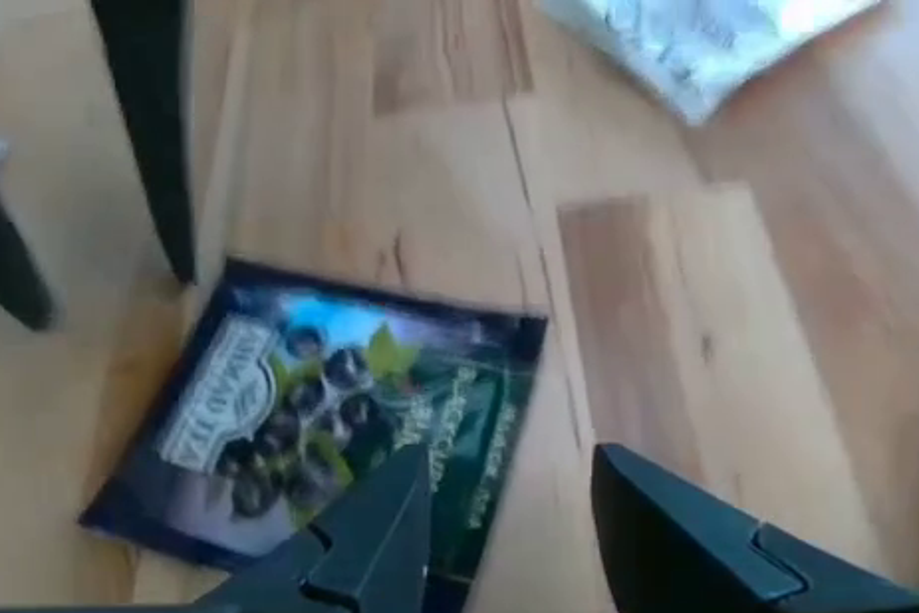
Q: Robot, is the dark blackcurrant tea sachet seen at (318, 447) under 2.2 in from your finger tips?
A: Yes.
